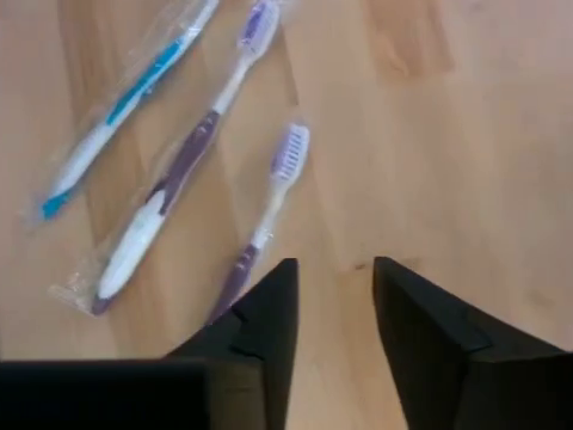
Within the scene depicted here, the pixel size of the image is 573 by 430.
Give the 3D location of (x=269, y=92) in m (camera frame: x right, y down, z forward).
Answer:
(-0.009, -0.066, 0.210)

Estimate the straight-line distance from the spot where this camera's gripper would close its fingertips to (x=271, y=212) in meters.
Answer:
0.10

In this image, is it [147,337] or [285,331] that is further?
[147,337]

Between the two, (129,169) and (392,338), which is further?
(129,169)

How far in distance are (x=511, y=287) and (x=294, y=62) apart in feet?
0.53

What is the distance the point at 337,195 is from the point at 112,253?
0.392 ft

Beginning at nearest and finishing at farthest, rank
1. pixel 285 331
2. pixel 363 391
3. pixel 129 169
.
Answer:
pixel 285 331
pixel 363 391
pixel 129 169

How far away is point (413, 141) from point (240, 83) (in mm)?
98

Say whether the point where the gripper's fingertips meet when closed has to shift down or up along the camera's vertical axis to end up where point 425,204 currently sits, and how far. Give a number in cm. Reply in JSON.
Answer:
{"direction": "up", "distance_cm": 2.3}

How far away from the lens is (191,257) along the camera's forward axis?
0.668 ft

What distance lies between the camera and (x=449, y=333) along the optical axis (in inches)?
2.53

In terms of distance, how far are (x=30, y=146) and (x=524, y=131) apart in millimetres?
265

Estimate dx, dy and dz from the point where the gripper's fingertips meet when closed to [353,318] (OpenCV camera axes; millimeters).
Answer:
(18, 34, 86)

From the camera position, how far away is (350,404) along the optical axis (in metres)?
0.19

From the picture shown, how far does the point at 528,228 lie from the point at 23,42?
0.29 metres

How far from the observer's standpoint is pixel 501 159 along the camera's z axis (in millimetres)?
196

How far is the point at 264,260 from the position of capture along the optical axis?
20.0 centimetres

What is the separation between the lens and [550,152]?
19.4 centimetres

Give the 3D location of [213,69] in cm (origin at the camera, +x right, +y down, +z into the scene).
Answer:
(-4.0, -7.9, 21.3)

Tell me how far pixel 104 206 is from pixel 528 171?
0.22 metres

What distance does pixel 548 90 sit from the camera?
19.7 centimetres

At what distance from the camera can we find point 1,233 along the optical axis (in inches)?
8.42

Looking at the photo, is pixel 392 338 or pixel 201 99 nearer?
pixel 392 338

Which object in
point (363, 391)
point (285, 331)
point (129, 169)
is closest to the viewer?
point (285, 331)

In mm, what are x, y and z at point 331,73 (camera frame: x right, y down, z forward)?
(24, -76, 208)

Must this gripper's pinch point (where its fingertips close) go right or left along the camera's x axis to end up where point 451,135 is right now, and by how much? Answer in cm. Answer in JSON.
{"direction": "right", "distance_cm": 7.1}

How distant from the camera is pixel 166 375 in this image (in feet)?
0.11
